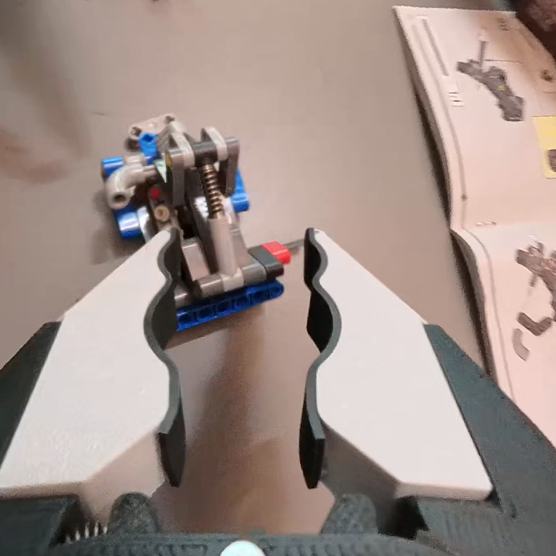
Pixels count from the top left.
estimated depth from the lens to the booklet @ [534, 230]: 10 inches
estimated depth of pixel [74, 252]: 7 inches
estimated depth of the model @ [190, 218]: 6 inches
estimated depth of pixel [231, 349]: 7 inches
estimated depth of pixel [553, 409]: 9 inches
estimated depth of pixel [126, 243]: 7 inches
